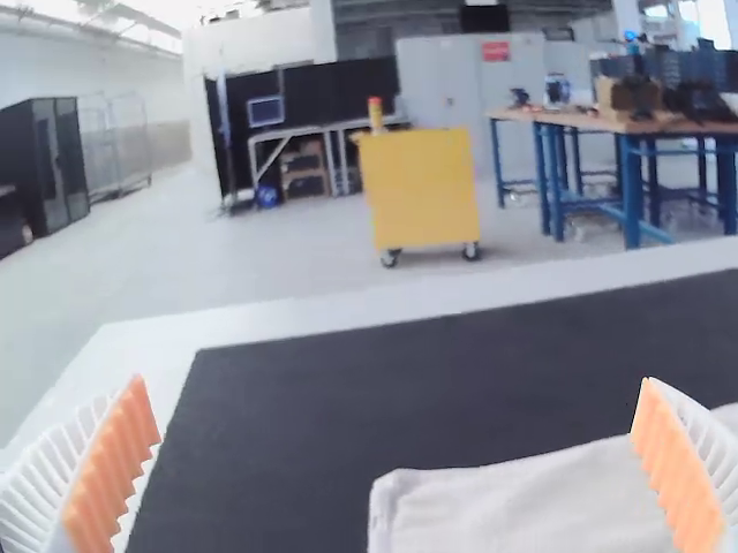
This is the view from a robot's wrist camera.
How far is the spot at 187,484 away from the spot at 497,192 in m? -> 5.11 m
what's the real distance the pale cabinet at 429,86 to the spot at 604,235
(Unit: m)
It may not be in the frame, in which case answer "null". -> 3.00 m
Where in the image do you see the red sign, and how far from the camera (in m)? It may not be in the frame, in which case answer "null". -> 495,52, 6.32 m
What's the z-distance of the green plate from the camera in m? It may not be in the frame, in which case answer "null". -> null
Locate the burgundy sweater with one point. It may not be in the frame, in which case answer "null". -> null
